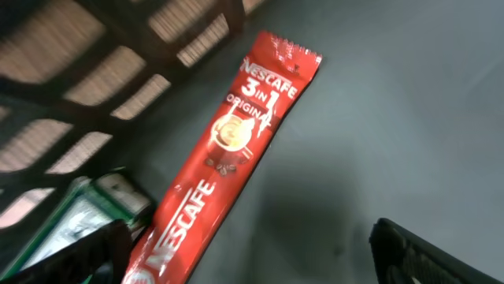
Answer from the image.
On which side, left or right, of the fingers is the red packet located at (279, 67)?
Horizontally, the red packet located at (279, 67) is offset from the gripper to the right.
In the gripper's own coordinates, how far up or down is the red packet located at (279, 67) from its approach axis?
The up/down move of the end effector in its own frame that lines it up with the red packet located at (279, 67) is 4.9 centimetres up.
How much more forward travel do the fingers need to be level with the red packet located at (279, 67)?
The remaining forward travel before the fingers are even with the red packet located at (279, 67) is 6.4 centimetres.
